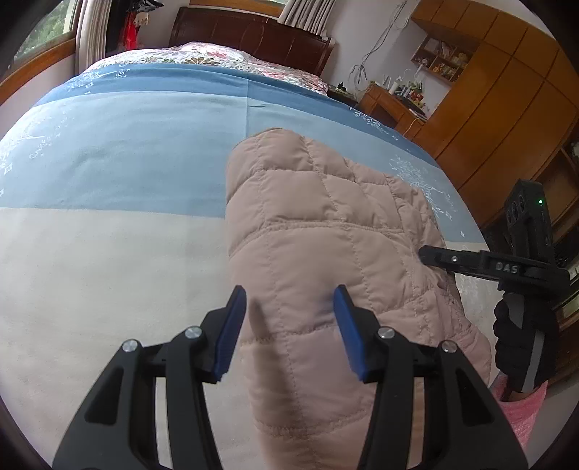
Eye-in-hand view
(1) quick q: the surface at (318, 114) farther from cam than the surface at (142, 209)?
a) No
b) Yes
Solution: b
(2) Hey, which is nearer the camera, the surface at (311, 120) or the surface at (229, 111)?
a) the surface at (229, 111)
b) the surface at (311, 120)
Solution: a
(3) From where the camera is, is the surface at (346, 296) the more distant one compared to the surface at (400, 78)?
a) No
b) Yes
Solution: a
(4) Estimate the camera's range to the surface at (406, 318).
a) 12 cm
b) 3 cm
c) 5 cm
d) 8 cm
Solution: a
